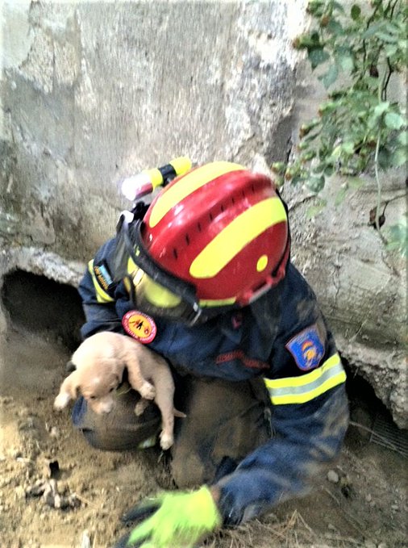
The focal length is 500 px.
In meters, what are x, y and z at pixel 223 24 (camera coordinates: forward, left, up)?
(1.46, -0.06, 0.72)

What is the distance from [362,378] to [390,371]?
0.20m

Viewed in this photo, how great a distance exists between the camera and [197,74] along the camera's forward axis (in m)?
1.56

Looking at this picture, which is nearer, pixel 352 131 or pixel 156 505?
pixel 352 131

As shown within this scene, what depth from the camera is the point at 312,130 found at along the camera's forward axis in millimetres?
1416

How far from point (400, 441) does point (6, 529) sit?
4.66ft

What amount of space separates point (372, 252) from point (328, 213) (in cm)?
18

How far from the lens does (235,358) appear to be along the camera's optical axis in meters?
1.50

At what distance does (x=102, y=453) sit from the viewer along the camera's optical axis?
73.1 inches

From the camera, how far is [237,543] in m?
1.53

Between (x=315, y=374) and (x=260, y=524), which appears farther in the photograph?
(x=260, y=524)

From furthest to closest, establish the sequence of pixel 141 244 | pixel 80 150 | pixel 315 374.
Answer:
pixel 80 150, pixel 315 374, pixel 141 244

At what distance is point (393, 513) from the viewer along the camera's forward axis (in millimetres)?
1771

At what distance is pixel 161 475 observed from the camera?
1.84 m

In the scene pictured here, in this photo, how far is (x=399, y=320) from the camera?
1.58 meters

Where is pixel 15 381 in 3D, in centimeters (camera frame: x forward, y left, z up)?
(210, 79, -45)

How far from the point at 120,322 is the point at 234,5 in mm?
1023

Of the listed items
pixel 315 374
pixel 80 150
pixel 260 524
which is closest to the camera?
pixel 315 374

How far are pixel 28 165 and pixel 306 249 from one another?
4.08 ft

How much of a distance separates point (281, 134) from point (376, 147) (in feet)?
1.09

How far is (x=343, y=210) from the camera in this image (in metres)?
1.52

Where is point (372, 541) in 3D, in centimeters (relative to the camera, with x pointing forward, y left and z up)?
(166, -56, -88)

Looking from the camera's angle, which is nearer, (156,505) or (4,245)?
(156,505)
